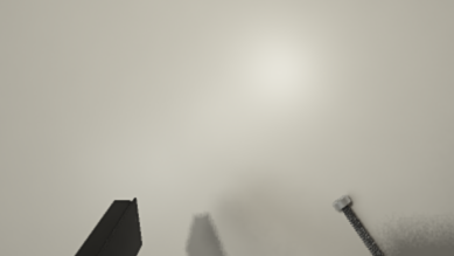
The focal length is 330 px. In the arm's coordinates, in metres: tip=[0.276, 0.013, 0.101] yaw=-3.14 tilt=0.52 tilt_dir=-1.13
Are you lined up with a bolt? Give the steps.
Bolt: pixel (363, 235)
Spot straight below the gripper: (318, 208)
Gap right in the picture ≈ 0.014 m
Gap up in the picture ≈ -0.007 m
Picture right, in the arm's axes = (cos(yaw), sin(yaw)) = (cos(-3.14), sin(-3.14)) = (-1.000, -0.002)
Picture up, in the arm's axes = (-sin(yaw), cos(yaw)) = (0.002, -1.000)
Move = gap right * picture right + gap up * picture up = 0.014 * (-1.000, -0.002) + (-0.007) * (0.002, -1.000) = (-0.014, 0.007) m
Target = tip + move = (0.276, 0.013) + (-0.014, 0.007) = (0.262, 0.020) m
Distance to move = sqrt((-0.014)^2 + 0.007^2) = 0.016 m
Lined up (within 0.02 m)? 0.016 < 0.02, so yes
